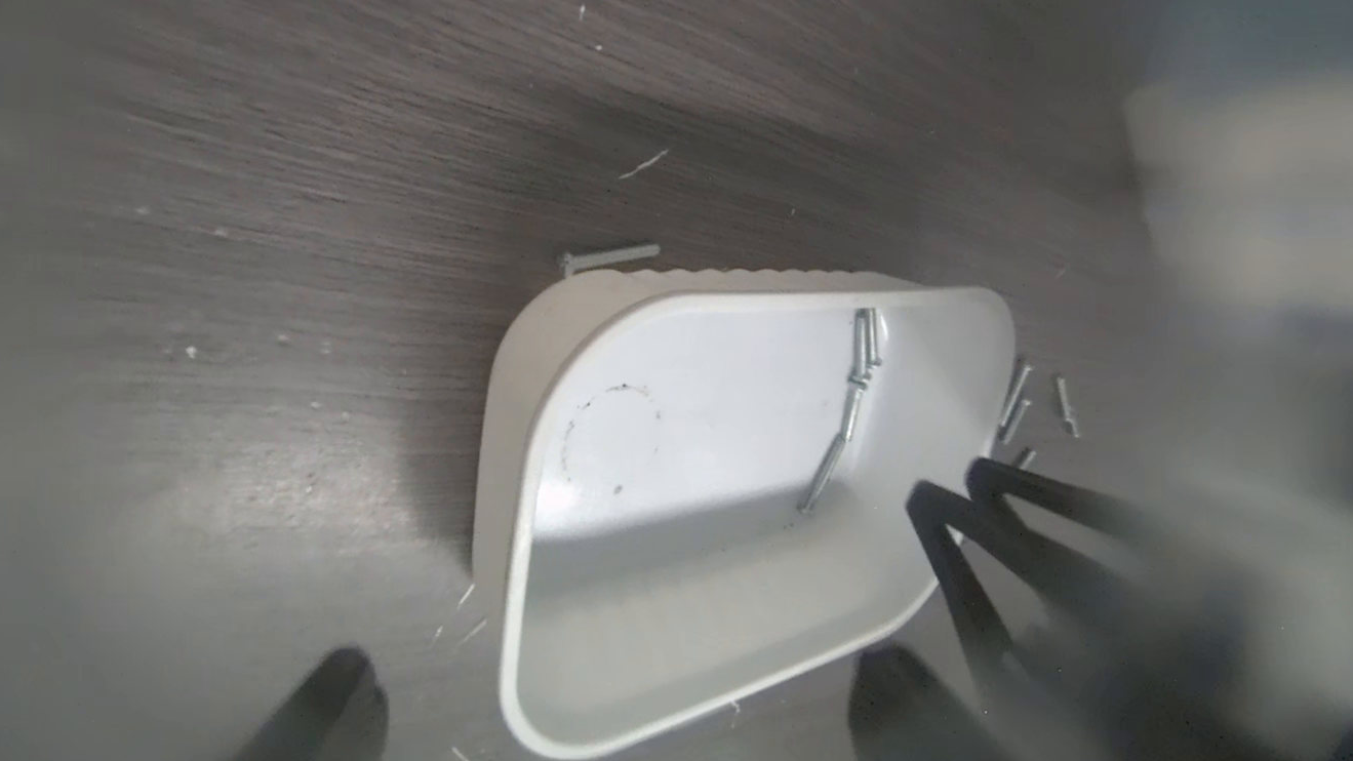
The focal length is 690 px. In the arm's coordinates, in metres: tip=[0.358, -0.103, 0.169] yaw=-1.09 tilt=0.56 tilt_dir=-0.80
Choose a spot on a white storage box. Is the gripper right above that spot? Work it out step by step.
White storage box: pixel (665, 591)
Going straight down, the gripper lands at: (347, 348)
Offset right in the picture ≈ 0.124 m
Offset up in the picture ≈ -0.134 m
Picture right, in the arm's axes = (cos(yaw), sin(yaw)) = (cos(-1.09), sin(-1.09)) = (0.462, -0.887)
Picture up, in the arm's axes = (-sin(yaw), cos(yaw)) = (0.887, 0.462)
Move = offset right × picture right + offset up × picture up = 0.124 × (0.462, -0.887) + (-0.134) × (0.887, 0.462) = (-0.062, -0.172) m
Goal = tip + move = (0.358, -0.103) + (-0.062, -0.172) = (0.296, -0.275) m
Distance to move = √((-0.062)² + (-0.172)²) = 0.183 m
Lined up (within 0.02 m)? 0.183 ≥ 0.02, so no
